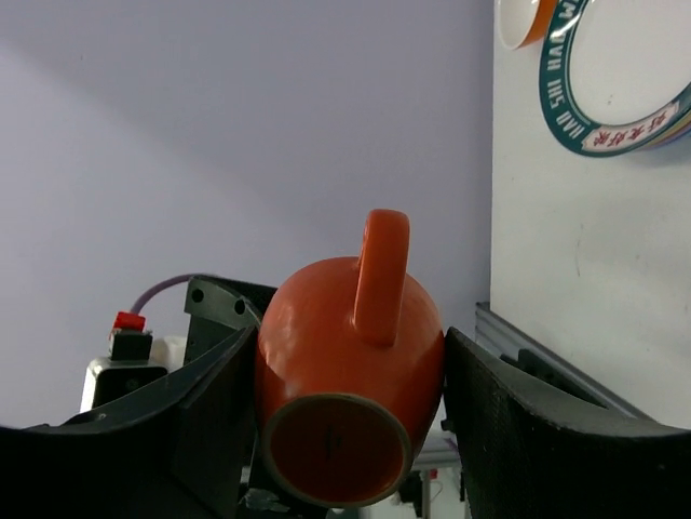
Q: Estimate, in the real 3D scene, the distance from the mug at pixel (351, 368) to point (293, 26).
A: Approx. 29.5 in.
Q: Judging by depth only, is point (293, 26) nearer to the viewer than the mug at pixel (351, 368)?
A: No.
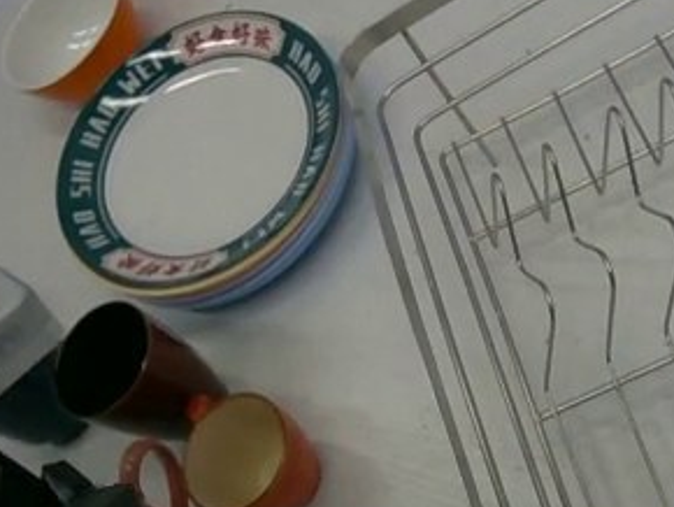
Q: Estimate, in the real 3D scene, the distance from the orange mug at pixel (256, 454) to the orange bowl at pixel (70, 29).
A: Approx. 17.6 in.
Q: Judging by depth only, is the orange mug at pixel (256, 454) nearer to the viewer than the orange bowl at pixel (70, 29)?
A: Yes.
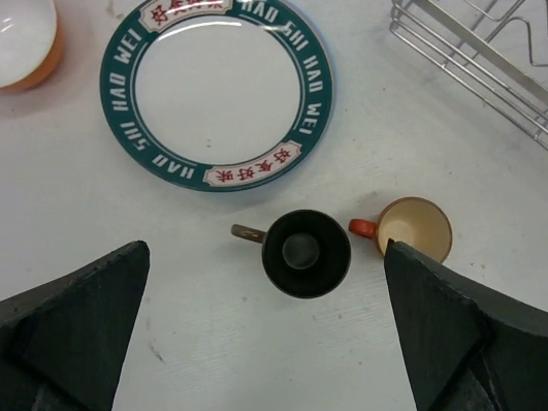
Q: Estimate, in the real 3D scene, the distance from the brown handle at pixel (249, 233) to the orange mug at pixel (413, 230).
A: Approx. 6.0 in.
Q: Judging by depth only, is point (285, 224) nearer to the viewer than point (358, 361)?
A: Yes.
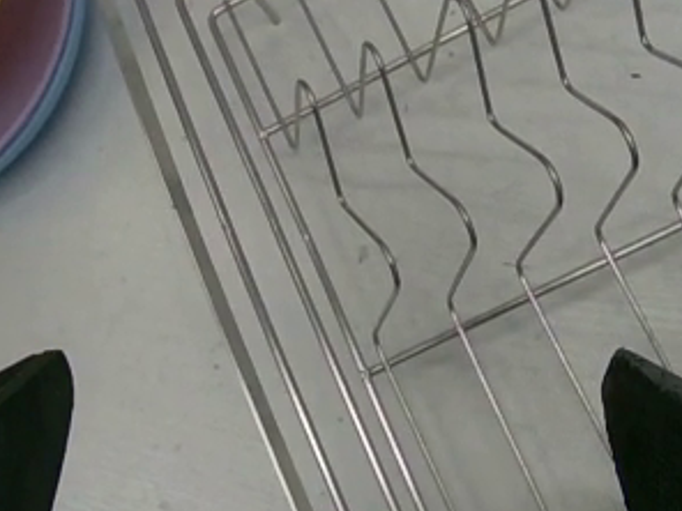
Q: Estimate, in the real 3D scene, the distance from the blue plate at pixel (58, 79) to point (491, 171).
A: Approx. 7.9 in.
